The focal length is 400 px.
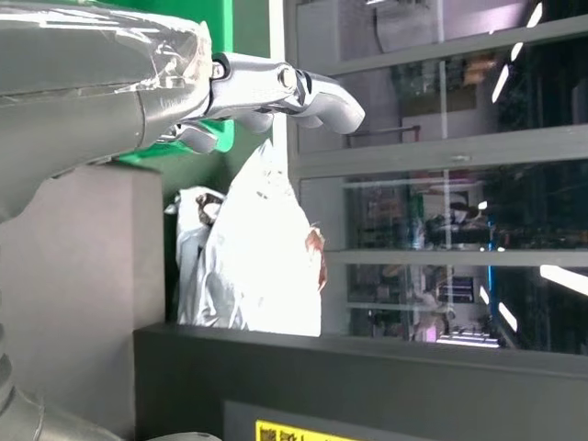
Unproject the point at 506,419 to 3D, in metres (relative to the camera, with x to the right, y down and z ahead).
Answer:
(0.118, 0.111, 0.229)

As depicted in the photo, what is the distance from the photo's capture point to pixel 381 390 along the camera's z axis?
0.252 m

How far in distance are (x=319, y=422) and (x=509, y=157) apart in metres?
2.102

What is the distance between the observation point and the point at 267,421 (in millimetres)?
279

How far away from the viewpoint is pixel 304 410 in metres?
0.270

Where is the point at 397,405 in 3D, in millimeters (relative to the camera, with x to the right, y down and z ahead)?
(63, 115, 249)

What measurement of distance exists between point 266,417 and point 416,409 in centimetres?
10.3

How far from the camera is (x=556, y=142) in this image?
195.9cm

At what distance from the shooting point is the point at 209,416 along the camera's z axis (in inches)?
11.70

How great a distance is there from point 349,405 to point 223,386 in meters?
0.095

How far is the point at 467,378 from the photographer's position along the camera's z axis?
23.6 cm

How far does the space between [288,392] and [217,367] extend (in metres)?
0.059

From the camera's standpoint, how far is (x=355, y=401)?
10.16 inches

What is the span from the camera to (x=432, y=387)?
242mm

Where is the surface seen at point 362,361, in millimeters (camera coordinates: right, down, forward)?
(43, 91, 257)

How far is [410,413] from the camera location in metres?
0.246
